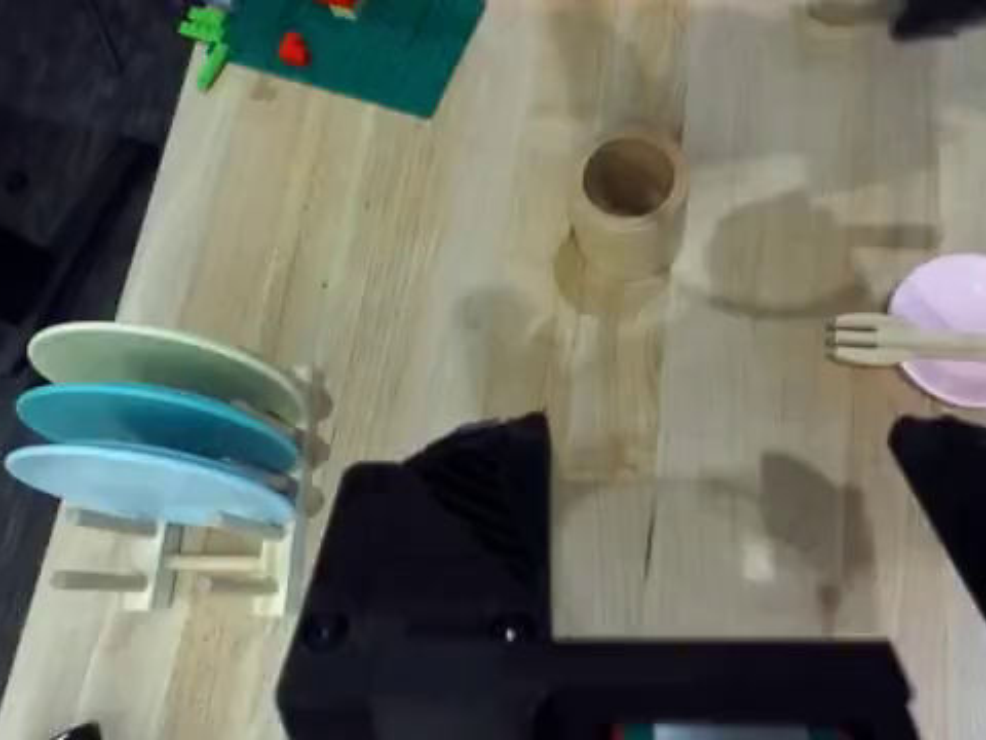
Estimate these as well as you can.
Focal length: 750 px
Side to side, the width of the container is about 0.052 meters.
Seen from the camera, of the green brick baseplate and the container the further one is the green brick baseplate.
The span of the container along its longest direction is 0.075 meters.
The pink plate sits 0.373 meters from the camera.
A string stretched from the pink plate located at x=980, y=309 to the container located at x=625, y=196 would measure 0.186 meters.
